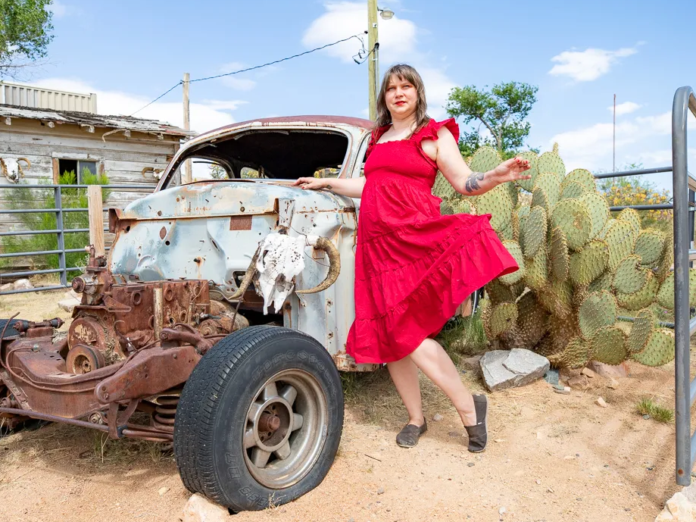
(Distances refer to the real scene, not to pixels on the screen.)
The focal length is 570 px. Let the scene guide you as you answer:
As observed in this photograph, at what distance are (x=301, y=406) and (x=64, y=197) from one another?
1049 cm

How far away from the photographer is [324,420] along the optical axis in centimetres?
266

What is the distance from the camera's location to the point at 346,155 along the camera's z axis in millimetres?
3644

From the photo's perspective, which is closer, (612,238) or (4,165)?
(612,238)

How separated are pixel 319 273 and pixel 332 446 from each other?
908 millimetres

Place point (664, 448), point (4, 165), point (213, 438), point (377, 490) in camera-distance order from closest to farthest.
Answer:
1. point (213, 438)
2. point (377, 490)
3. point (664, 448)
4. point (4, 165)

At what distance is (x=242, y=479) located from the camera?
2.25 m

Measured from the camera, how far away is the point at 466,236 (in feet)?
9.09

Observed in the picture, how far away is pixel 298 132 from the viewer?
3998 millimetres

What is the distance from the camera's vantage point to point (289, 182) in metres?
3.38

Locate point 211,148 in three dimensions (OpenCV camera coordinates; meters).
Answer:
(-1.05, -0.87, 4.35)

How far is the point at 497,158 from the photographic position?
4.43 m

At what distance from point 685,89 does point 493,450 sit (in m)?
1.95

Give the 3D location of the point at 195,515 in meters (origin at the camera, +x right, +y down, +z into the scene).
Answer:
(-0.60, 1.00, 2.21)

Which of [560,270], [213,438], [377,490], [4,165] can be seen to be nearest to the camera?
[213,438]

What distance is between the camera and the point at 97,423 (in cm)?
242

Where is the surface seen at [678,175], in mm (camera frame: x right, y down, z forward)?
(1298, -337, 2326)

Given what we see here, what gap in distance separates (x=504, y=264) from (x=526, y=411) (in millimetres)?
1467

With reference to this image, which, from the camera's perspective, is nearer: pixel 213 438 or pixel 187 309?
pixel 213 438

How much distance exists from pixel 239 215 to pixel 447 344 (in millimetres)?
2471

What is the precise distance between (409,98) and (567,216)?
175 centimetres

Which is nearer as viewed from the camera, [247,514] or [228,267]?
[247,514]

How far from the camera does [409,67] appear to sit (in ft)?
9.74
